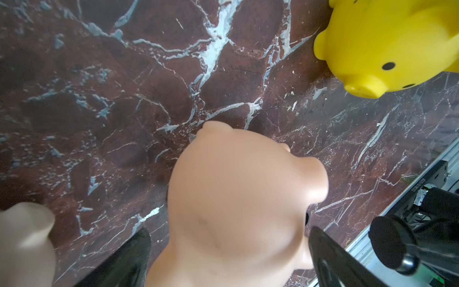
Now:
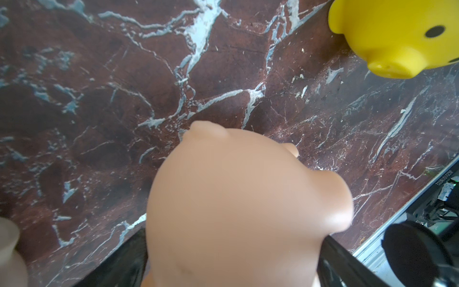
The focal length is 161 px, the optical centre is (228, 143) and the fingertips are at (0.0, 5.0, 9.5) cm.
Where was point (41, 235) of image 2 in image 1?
[65, 225]
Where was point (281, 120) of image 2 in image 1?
[275, 129]
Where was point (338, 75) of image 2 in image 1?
[323, 93]
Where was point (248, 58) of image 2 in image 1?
[249, 77]
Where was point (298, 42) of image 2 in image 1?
[289, 66]
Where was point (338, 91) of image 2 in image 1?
[323, 106]
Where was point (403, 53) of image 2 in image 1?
[368, 80]
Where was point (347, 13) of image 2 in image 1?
[328, 44]
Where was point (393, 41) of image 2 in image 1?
[361, 69]
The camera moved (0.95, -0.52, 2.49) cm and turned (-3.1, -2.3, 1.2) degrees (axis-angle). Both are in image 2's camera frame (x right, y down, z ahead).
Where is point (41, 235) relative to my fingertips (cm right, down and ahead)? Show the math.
In image 1: (65, 225)
Lens distortion: small
Corrected for the turn = (65, 225) rotated by (3.1, 2.3, -1.2) degrees = (83, 215)
Parallax in x = 83 - 41 = 42 px
Pixels from centre = 83 - 228 = -145 px
Depth = (focal length * move right - pixels from centre * move ahead) / parallax = (161 * 0.95 - (-145) * 2.49) / 42 = (152.95 - (-361.05)) / 42 = 514 / 42 = 12.2 cm
Right of the camera ~ -14.3 cm
Down from the camera ~ 6.6 cm
From the fingertips = (right, down, depth) - fingertips = (-14.3, 6.6, 12.2) - (0.0, 5.0, 9.5) = (-14.3, 1.6, 2.7) cm
Is that point where the fingertips would close? no
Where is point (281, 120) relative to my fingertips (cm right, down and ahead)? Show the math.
In image 1: (275, 129)
Lens distortion: small
Corrected for the turn = (275, 129) rotated by (3.1, 2.3, -1.2) degrees = (282, 119)
Parallax in x = 282 - 281 = 1 px, too small to triangulate
Estimated depth ~ 16.5 cm
Right of the camera ~ 5.4 cm
Down from the camera ~ -2.1 cm
From the fingertips = (right, down, depth) - fingertips = (5.4, -2.1, 16.5) - (0.0, 5.0, 9.5) = (5.4, -7.1, 7.0) cm
Is that point where the fingertips would close? no
